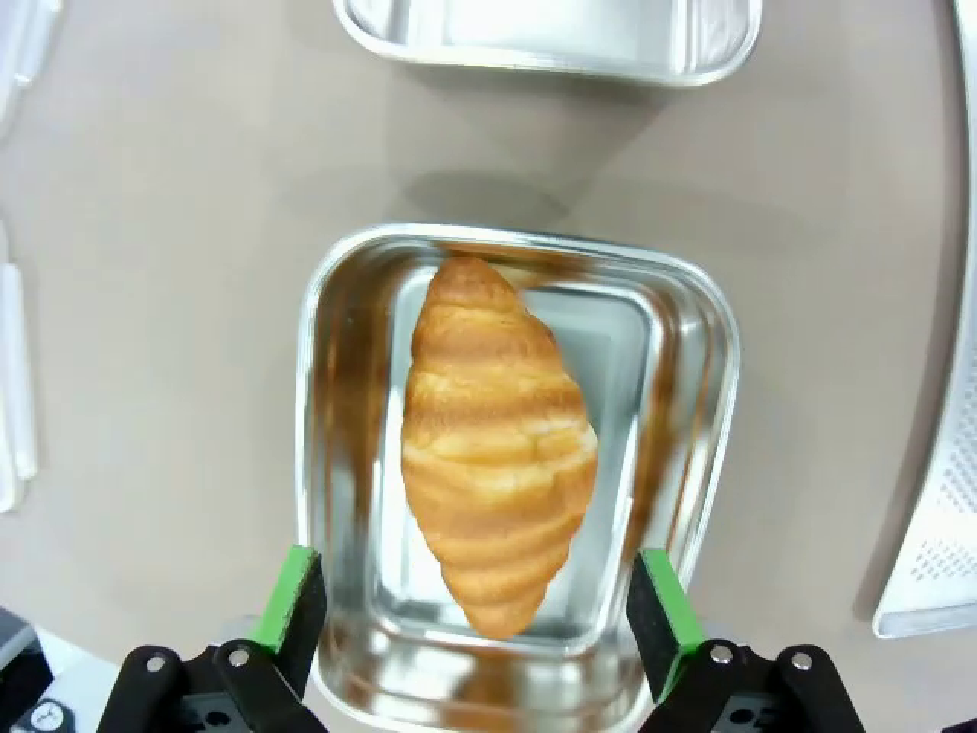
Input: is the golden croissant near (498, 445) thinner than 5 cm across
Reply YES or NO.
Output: NO.
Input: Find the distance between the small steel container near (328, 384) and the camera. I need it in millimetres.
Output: Roughly 173 mm.
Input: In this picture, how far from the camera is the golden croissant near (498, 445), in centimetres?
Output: Roughly 17.3 cm.
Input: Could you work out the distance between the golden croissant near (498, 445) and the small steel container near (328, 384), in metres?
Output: Roughly 0.058 m.
